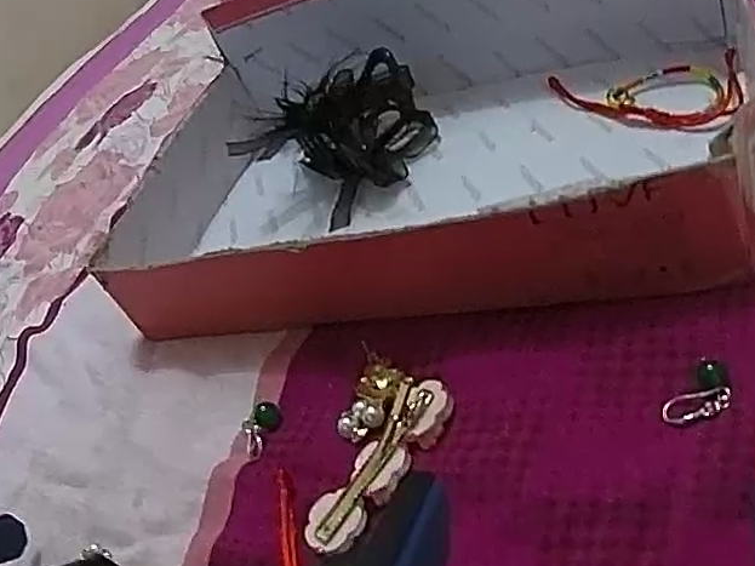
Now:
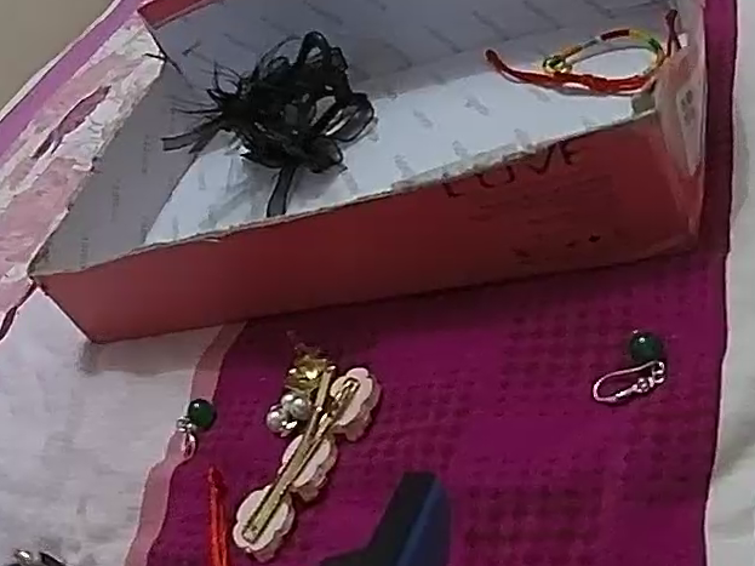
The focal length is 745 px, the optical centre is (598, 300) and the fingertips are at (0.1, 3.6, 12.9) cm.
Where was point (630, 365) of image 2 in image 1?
[697, 390]
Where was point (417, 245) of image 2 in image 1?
[491, 266]
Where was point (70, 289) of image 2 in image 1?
[131, 286]
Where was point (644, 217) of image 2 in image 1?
[710, 251]
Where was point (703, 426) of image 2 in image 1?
out of view
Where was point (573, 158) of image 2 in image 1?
[653, 194]
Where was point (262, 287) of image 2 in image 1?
[330, 297]
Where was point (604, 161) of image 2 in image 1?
[679, 199]
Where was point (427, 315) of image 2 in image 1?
[498, 333]
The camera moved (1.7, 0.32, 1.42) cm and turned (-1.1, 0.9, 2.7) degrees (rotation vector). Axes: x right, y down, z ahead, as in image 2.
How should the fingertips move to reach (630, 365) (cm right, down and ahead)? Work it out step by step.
In image 1: (697, 390)
Lens distortion: small
Corrected for the turn = (697, 390) rotated by (1.1, -0.9, -2.7) degrees = (689, 371)
Disparity in x = 689 - 630 = 59 px
Pixels from centre = 689 - 598 = 91 px
Depth = (focal length × move right - pixels from centre × move ahead) / disparity = (745 × 1.7 - 91 × 1.42) / 59 = (1266.5 - 129.22) / 59 = 1137.28 / 59 = 19.3 cm
Right of the camera = (x - centre x) × depth / focal length = (630 - 598) × 19.3 / 745 = 0.8 cm
Down from the camera = (y - centre y) × depth / focal length = (365 - 300) × 19.3 / 745 = 1.7 cm
From the fingertips = (right, down, depth) - fingertips = (0.8, 1.7, 19.3) - (0.1, 3.6, 12.9) = (0.7, -1.9, 6.4) cm
If I closed now, would that point be between the fingertips? no
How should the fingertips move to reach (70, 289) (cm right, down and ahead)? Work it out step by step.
In image 1: (131, 286)
Lens distortion: too large to triangulate
Estimated depth ≈ 24.7 cm
Right of the camera ≈ -21.4 cm
Down from the camera ≈ -0.5 cm
From the fingertips = (right, down, depth) - fingertips = (-21.4, -0.5, 24.7) - (0.1, 3.6, 12.9) = (-21.5, -4.1, 11.8) cm
If I closed now, would that point be between the fingertips? no
